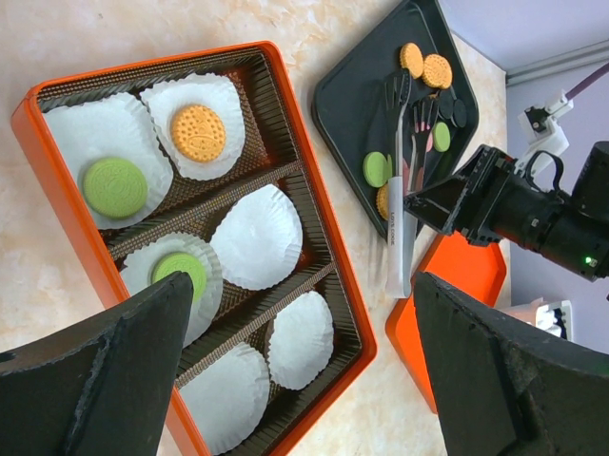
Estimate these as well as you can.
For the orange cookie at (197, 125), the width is 47 mm.
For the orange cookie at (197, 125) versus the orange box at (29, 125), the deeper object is the orange cookie.
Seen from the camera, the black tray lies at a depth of 491 mm.
